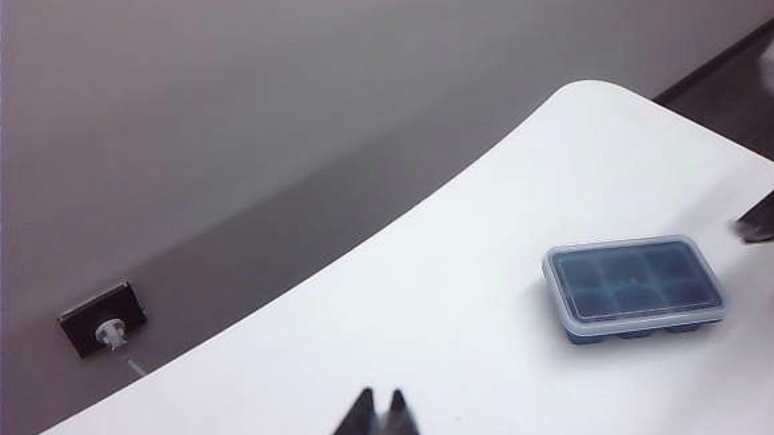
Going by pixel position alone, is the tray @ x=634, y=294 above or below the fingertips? above
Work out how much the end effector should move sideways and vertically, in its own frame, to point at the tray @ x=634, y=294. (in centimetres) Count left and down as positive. -13.8, 19.6
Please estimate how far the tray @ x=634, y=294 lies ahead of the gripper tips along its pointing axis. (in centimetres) 24.9
